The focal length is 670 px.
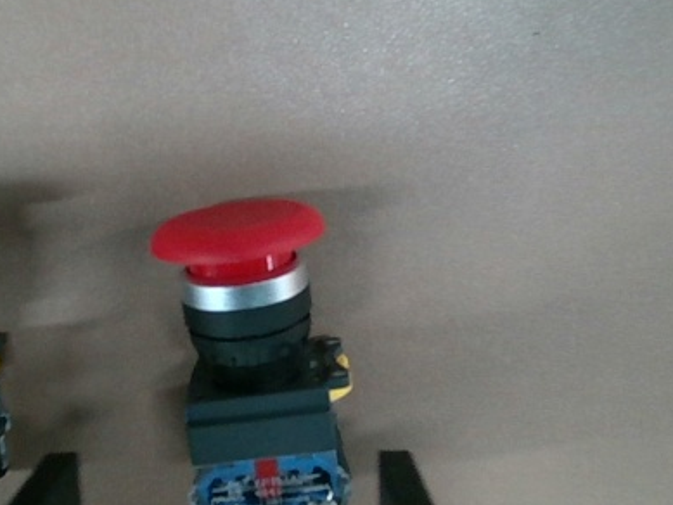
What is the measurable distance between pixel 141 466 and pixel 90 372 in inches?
1.16

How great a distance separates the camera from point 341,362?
16.4 cm

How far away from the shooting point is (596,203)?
0.173 meters

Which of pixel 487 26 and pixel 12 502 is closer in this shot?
pixel 12 502

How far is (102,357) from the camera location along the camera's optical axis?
0.560ft

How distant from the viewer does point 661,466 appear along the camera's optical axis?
7.48 inches

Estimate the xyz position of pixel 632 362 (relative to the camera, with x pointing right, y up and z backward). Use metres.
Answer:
(0.077, -0.028, -0.183)

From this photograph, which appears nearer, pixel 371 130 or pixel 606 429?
pixel 371 130

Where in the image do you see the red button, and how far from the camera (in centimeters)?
[249,369], 15.0 centimeters

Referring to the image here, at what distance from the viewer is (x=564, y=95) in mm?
166

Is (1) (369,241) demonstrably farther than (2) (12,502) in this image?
Yes

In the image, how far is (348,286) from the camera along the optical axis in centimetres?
17.3

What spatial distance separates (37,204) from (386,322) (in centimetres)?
9.3

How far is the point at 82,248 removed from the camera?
0.538ft

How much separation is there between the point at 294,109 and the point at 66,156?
0.188 ft

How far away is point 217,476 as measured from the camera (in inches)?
5.98

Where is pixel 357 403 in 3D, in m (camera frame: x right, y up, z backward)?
(0.005, -0.040, -0.180)
